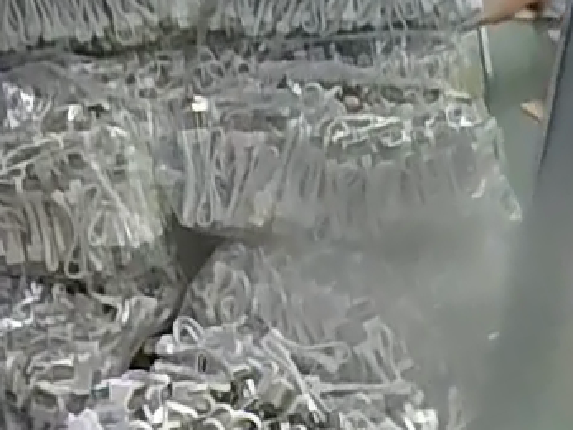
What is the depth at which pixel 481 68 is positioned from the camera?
1296 millimetres

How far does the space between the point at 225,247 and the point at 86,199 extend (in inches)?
4.48

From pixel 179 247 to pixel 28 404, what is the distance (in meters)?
0.168

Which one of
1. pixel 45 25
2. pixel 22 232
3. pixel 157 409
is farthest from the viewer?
pixel 45 25

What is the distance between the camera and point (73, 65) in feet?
2.267

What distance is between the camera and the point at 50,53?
0.695 m

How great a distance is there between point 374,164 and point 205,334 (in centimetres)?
16.8

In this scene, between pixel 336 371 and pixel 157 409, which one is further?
pixel 336 371

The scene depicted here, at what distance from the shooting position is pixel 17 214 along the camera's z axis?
57.1 cm

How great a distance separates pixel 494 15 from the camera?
4.003 feet

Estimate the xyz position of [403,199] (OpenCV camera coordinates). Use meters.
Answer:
(0.078, -0.010, 0.634)

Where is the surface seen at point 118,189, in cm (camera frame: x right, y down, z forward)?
(-10.4, -1.6, 58.7)

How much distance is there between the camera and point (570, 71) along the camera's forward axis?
459 mm

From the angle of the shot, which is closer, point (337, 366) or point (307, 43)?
point (337, 366)

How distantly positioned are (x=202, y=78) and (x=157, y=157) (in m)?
0.123

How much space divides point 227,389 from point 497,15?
0.855 meters

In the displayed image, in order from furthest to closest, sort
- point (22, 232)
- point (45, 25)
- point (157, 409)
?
point (45, 25) > point (22, 232) > point (157, 409)

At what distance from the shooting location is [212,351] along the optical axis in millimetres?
520

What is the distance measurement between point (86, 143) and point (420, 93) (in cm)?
24.9

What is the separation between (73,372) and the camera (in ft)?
1.792

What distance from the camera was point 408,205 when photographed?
2.077 feet

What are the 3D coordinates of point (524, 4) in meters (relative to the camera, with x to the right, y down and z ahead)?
(0.312, -0.276, 1.251)

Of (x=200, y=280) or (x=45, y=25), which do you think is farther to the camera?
(x=45, y=25)
